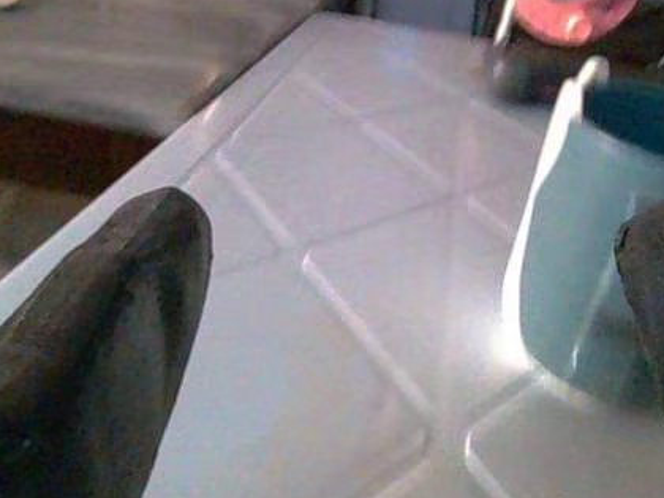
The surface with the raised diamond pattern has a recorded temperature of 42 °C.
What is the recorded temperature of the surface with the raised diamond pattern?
42 °C
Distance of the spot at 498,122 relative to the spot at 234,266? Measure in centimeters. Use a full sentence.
Going straight from the spot at 234,266 to the spot at 498,122 covers 24.4 cm.
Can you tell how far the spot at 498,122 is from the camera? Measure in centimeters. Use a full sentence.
Relative to the camera, the spot at 498,122 sits at a depth of 42.0 cm.
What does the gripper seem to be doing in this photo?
Grasping or placing a container
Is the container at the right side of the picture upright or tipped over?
Upright
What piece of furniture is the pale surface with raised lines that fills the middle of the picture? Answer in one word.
Table
